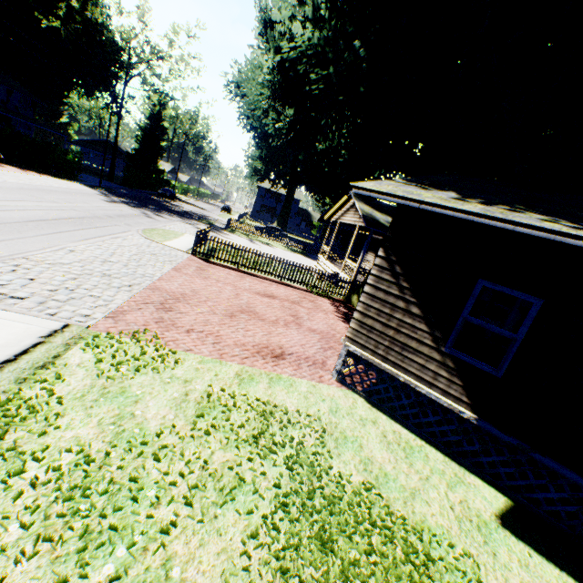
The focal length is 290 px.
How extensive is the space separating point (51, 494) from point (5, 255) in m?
8.09

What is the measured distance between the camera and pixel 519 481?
17.5ft

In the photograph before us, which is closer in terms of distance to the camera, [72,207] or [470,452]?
[470,452]

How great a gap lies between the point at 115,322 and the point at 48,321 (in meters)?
1.20

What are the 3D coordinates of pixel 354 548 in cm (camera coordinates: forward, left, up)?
(358, -78, -316)

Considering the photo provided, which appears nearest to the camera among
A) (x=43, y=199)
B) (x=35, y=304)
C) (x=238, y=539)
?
(x=238, y=539)

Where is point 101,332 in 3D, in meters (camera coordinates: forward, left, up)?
(6.18, 4.03, -0.86)

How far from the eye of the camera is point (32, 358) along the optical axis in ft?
15.4

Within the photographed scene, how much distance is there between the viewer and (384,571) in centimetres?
339

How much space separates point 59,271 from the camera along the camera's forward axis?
822cm

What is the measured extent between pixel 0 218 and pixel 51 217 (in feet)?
8.39

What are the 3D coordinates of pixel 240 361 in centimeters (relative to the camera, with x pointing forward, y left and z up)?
(688, 121, -164)

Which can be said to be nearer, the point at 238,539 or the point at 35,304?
the point at 238,539

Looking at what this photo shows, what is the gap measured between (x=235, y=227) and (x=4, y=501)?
38064 millimetres

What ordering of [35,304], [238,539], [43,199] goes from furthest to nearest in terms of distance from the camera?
[43,199] → [35,304] → [238,539]

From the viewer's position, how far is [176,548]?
299cm

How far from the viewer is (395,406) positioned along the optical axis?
285 inches

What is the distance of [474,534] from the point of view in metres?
4.37

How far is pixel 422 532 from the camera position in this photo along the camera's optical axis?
4086 mm

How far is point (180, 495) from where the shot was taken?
351 centimetres

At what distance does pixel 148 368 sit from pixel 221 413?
5.64 feet

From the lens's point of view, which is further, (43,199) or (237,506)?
(43,199)

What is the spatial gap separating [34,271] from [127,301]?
2.53m
